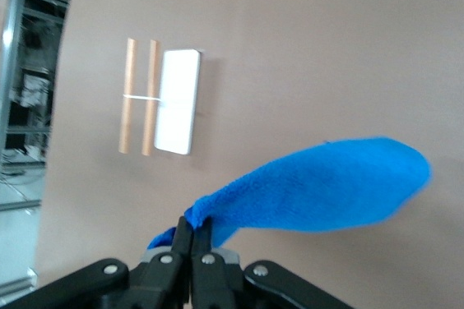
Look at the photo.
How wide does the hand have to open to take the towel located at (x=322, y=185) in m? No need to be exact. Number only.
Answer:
0.05
